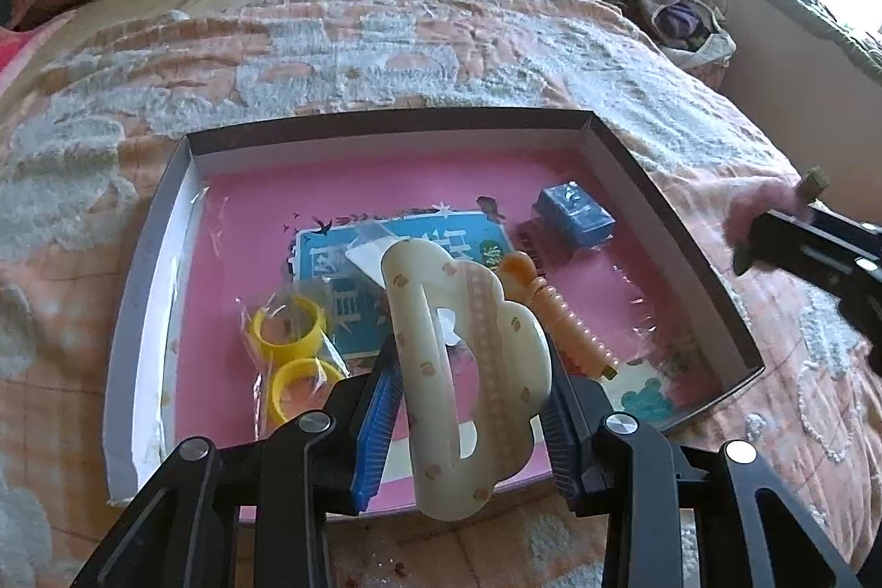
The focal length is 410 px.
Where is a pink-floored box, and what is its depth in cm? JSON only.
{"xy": [155, 250], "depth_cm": 17.3}
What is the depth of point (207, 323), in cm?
17.9
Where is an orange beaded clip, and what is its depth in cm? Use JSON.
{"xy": [560, 317], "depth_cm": 19.5}
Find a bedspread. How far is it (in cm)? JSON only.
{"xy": [401, 51], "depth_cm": 39.4}
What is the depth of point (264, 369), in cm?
15.8
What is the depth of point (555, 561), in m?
0.136
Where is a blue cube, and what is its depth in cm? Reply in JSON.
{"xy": [577, 214], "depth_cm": 23.0}
